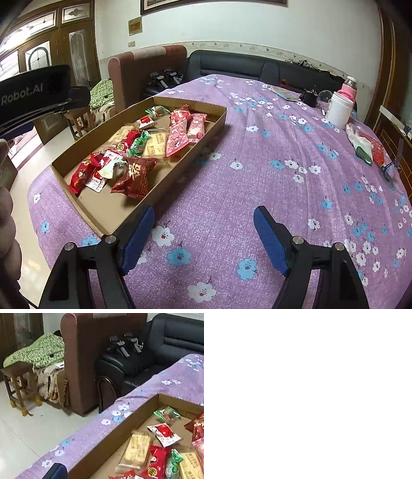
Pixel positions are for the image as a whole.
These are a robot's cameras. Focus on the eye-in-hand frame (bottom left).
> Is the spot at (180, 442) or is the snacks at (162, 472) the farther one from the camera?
the spot at (180, 442)
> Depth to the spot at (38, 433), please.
around 1.53 m
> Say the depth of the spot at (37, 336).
around 3.08 m
